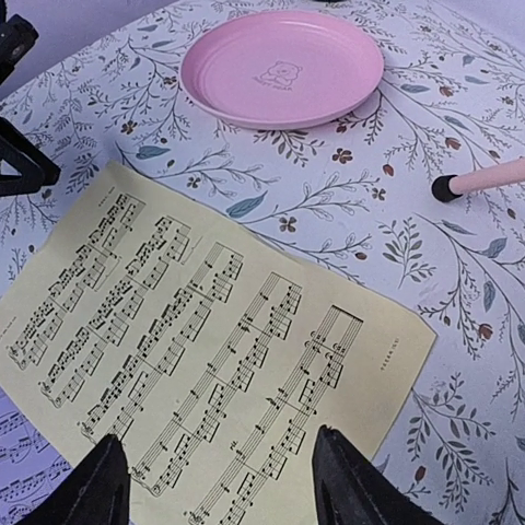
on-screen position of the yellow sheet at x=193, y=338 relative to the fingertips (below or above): Above
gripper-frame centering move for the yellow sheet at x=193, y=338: Left 1.6 cm, down 6.3 cm
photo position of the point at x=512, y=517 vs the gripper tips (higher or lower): Lower
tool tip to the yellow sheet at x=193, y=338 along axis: 13.6 cm
